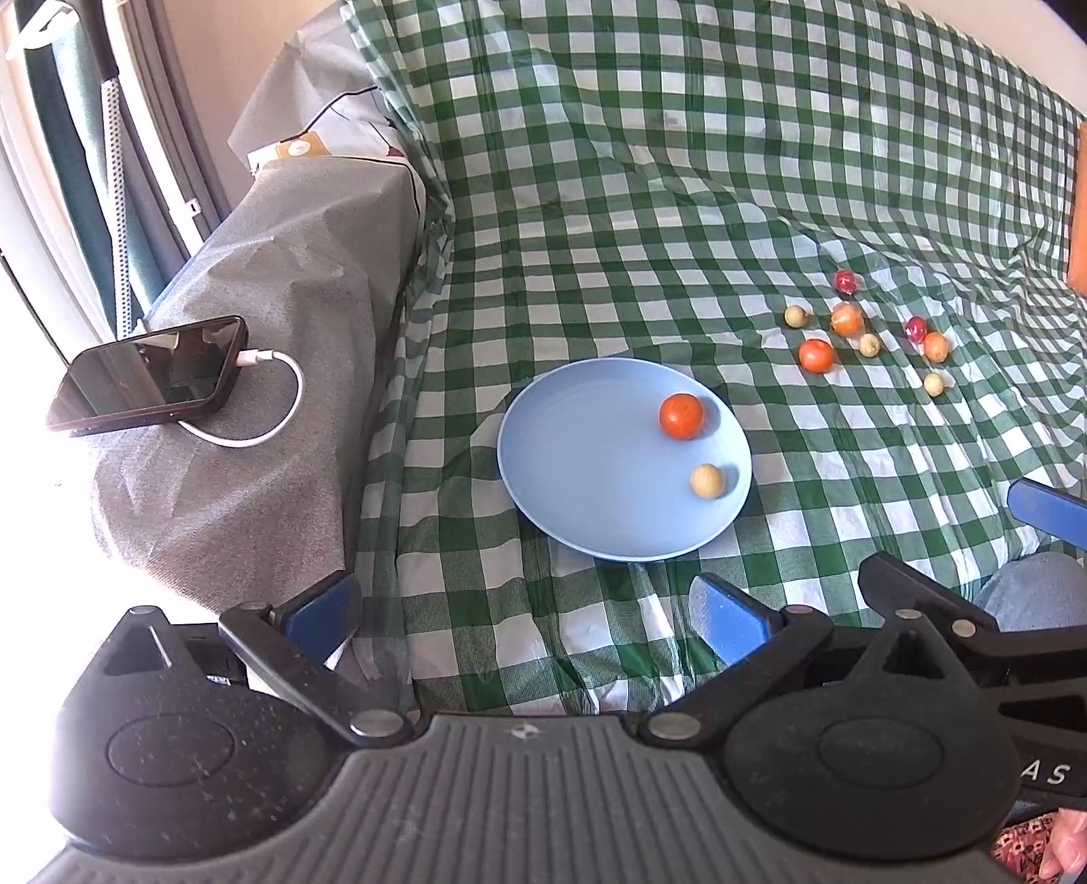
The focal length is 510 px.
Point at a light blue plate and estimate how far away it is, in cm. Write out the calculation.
Position in the image: (590, 464)
Edge pixels: (498, 459), (751, 459)
Size in the image = 751 − 498 = 253 px
Real size ≈ 19.8 cm
Depth = focal length × real size ÷ size in the image = 510 × 19.8 ÷ 253 = 39.9 cm
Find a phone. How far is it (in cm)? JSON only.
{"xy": [179, 372], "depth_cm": 24.8}
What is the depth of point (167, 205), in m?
0.601
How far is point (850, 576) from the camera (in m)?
0.323
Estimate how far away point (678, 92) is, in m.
0.545
